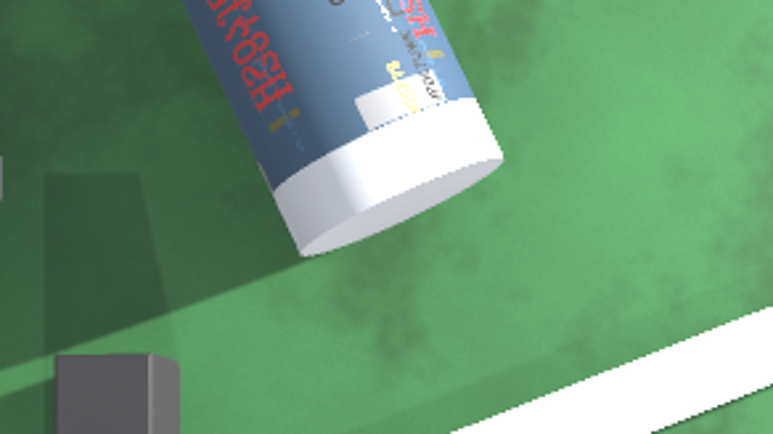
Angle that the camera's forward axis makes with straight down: 7°
